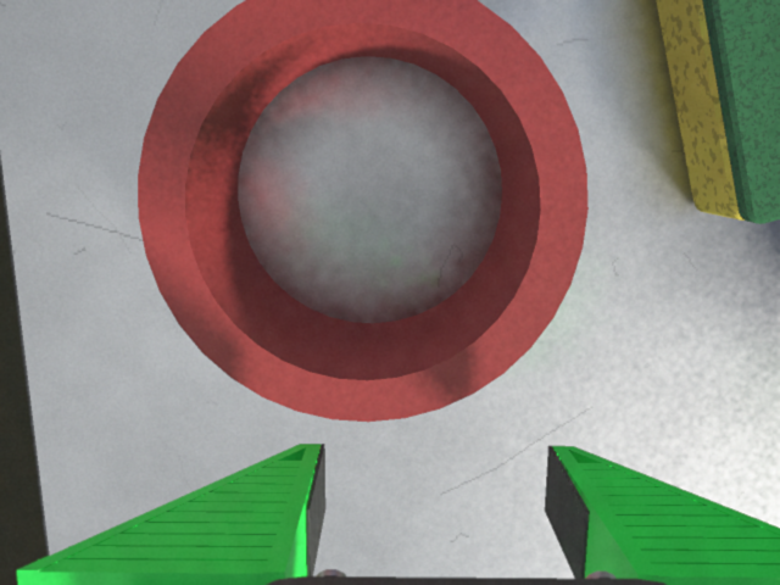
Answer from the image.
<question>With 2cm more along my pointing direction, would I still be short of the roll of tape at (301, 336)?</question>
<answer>yep</answer>
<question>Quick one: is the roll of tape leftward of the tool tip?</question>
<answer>yep</answer>
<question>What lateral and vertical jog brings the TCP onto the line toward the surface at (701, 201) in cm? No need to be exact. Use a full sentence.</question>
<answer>In the plane normal to the approach direction, the tool must move to align with the surface at (701, 201) by 8cm to the right and 5cm up.</answer>
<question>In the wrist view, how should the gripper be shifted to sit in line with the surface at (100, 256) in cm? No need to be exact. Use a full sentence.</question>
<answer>To aim the arm at the surface at (100, 256), jog it 9cm to the left and 4cm up.</answer>
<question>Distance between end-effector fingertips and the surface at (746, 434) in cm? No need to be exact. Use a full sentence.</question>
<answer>Right now, the surface at (746, 434) is 12cm from the gripper tips.</answer>
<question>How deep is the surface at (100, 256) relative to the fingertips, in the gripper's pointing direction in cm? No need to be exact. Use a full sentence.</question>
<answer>Only counting the approach direction, the surface at (100, 256) is forward of the fingertip plane by 6cm.</answer>
